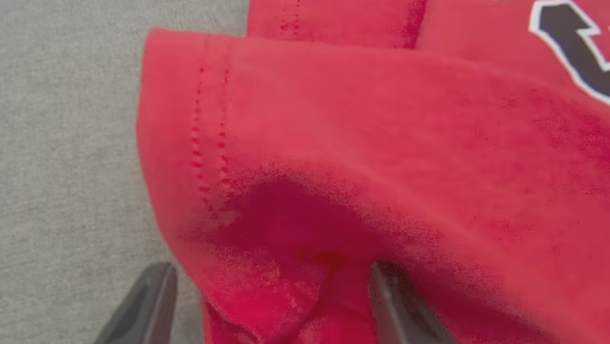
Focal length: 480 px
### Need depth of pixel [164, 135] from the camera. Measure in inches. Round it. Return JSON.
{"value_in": 4}

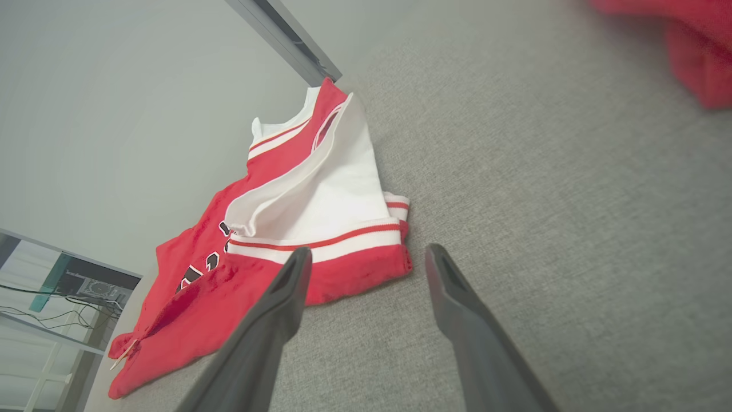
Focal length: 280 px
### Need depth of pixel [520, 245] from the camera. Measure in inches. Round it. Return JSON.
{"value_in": 5}

